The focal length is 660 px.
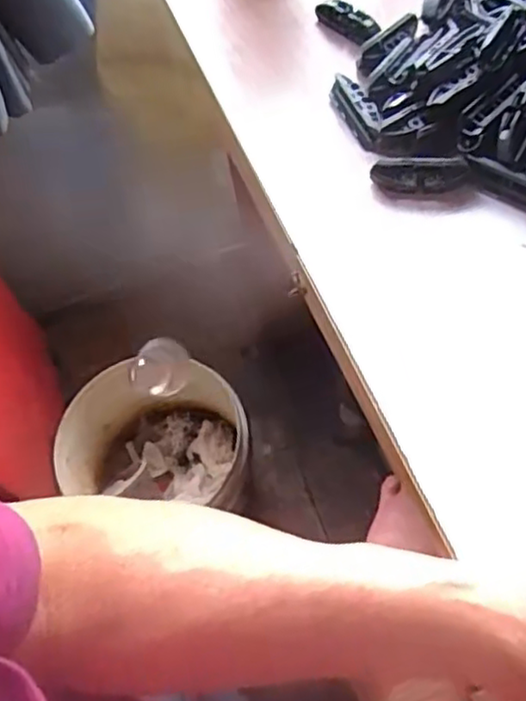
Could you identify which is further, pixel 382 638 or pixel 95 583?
pixel 95 583

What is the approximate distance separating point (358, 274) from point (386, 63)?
17.9 centimetres

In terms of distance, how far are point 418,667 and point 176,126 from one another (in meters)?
1.14

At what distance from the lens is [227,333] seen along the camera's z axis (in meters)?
1.28

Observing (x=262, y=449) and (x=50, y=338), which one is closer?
(x=262, y=449)

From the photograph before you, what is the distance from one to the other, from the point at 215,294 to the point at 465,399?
917mm

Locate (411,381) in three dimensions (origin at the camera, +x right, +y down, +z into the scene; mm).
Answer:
(96, 19, 425)

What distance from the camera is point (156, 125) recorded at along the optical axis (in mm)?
1262

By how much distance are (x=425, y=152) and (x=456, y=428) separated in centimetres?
20.2

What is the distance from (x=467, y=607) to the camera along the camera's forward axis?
11.40 inches

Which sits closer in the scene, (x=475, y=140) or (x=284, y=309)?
(x=475, y=140)

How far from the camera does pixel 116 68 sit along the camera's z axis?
1105mm

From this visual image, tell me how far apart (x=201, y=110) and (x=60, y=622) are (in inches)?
41.43

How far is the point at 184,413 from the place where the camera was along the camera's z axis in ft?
3.74

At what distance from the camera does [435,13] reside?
0.52m

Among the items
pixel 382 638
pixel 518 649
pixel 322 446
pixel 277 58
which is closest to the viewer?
pixel 518 649

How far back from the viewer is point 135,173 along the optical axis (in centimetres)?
125.4

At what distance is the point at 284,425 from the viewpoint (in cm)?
119.1

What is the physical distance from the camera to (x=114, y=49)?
1068 millimetres

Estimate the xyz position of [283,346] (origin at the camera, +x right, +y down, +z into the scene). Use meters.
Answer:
(0.040, -0.011, 1.242)

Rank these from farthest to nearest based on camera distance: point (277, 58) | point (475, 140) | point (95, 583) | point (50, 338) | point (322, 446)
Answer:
point (50, 338), point (322, 446), point (277, 58), point (475, 140), point (95, 583)

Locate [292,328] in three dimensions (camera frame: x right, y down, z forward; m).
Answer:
(0.056, -0.043, 1.240)

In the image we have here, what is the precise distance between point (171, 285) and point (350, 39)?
801 mm
